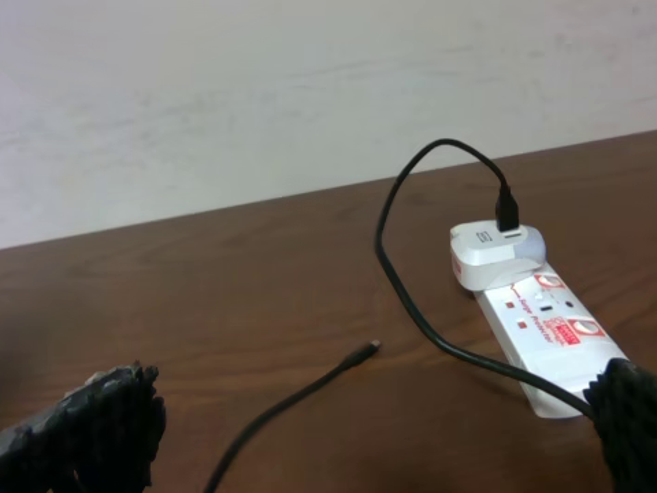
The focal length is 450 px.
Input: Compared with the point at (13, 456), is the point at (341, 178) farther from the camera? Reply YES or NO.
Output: YES
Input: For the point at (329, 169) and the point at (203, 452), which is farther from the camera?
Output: The point at (329, 169)
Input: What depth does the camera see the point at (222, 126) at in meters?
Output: Roughly 0.572 m
